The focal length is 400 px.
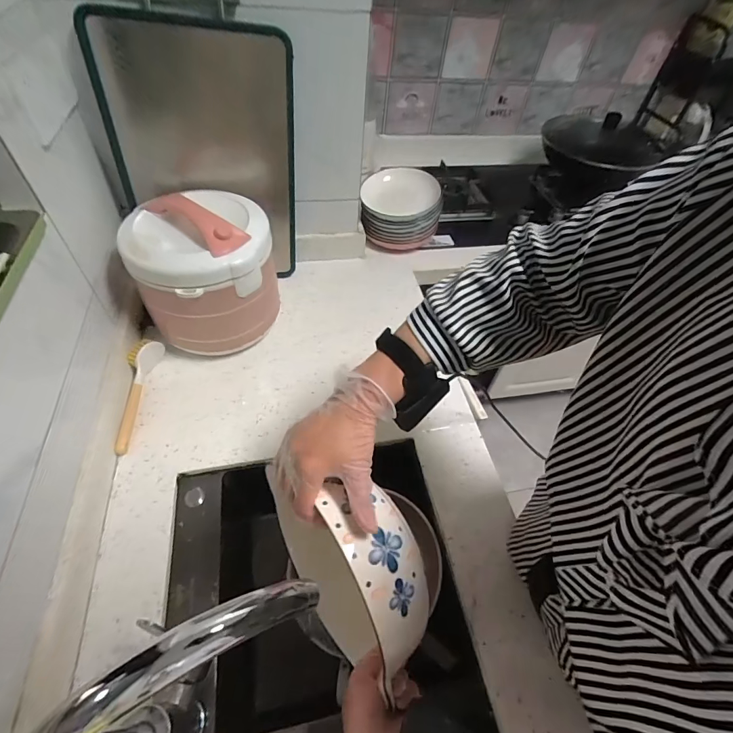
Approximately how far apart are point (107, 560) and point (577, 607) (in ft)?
1.793

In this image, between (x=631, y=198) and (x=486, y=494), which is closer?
(x=631, y=198)

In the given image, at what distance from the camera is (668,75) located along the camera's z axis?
1.146 metres

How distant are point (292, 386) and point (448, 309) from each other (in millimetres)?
405

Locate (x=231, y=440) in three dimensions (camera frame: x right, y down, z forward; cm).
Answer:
(-21.6, 11.7, 63.2)

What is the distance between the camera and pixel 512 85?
120.0cm

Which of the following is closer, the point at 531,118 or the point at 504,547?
the point at 504,547

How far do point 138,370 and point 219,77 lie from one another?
0.555m

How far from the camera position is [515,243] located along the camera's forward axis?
14.95 inches

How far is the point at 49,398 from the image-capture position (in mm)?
485

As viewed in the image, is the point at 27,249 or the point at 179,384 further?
the point at 179,384

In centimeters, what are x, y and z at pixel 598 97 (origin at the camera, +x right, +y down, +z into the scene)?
(72.7, -84.1, 124.0)

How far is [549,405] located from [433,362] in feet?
4.434

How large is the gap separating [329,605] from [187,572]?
0.195m

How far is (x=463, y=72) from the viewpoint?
1.146 meters

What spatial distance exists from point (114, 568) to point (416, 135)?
53.45 inches

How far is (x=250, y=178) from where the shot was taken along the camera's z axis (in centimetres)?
82.2

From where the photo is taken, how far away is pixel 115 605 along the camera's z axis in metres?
0.485

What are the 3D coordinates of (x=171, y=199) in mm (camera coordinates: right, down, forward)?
(-306, -261, 620)

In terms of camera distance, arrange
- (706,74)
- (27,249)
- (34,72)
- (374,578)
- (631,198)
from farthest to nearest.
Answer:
(706,74), (34,72), (27,249), (374,578), (631,198)

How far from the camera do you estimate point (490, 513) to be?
0.593 metres

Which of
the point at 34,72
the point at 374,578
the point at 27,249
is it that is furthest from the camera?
the point at 34,72

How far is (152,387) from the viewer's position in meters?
0.687
